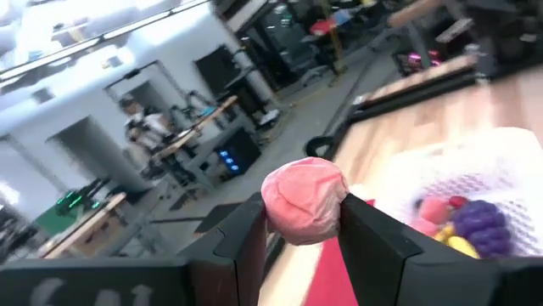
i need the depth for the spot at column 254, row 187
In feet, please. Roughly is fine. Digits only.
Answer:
11
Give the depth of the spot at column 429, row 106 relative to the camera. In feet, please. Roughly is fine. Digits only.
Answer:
2
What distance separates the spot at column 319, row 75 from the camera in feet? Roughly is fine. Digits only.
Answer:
17
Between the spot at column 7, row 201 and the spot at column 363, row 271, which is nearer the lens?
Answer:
spot at column 363, row 271
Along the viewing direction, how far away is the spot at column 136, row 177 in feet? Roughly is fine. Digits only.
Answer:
15
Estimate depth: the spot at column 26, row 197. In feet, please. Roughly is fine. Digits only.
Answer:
12
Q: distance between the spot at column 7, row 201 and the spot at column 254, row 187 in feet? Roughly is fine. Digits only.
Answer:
10
